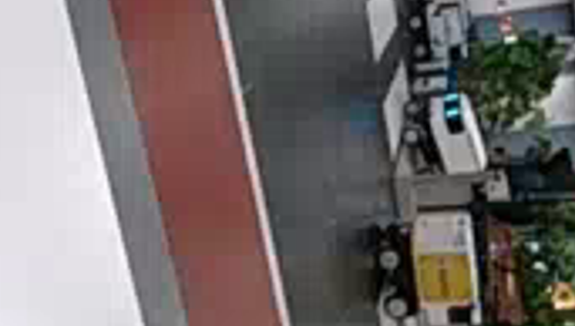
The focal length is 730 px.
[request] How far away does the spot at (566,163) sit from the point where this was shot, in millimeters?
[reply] Close to 6577mm.
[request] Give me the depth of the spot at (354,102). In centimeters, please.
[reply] It's roughly 547.6cm from the lens.
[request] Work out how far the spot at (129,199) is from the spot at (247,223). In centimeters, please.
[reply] Around 100.9cm, point to point.
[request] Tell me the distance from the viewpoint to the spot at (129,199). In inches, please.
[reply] Depth: 84.2in.
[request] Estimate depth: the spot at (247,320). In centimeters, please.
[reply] Around 301.1cm.
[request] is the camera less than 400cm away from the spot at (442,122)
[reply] no
